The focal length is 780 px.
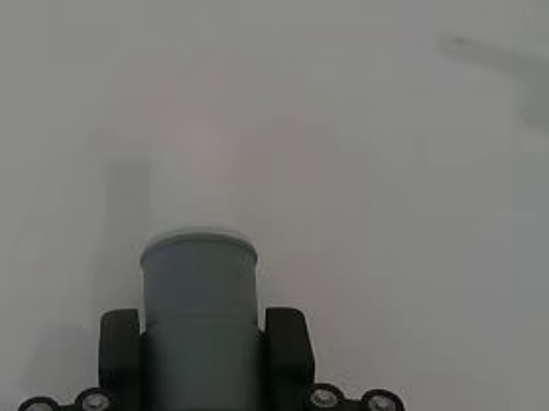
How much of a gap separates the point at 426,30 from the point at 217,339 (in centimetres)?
12.2

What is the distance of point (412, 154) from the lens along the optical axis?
0.697 feet

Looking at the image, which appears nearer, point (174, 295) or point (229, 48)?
point (174, 295)

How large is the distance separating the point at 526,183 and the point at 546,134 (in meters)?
0.02

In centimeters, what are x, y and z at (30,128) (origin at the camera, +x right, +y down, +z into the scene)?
(-6.8, -2.2, 21.2)

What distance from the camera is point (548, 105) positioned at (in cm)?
22.5

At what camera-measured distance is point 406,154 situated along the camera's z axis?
0.21 meters

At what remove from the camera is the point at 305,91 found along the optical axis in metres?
0.22

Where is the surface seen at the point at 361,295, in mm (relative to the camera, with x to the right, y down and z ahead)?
(20, 22, 189)

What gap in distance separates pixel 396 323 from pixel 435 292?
1.3 centimetres

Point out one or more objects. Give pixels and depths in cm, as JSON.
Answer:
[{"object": "smooth grey cuff", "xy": [197, 293], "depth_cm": 16.2}]

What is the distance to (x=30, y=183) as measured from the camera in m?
0.20

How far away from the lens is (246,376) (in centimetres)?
15.7

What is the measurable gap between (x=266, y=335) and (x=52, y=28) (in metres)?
0.12

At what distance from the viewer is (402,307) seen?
0.619 feet

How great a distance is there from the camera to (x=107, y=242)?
0.653 ft

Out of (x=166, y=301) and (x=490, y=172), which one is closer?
(x=166, y=301)

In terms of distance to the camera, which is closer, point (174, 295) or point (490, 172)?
point (174, 295)
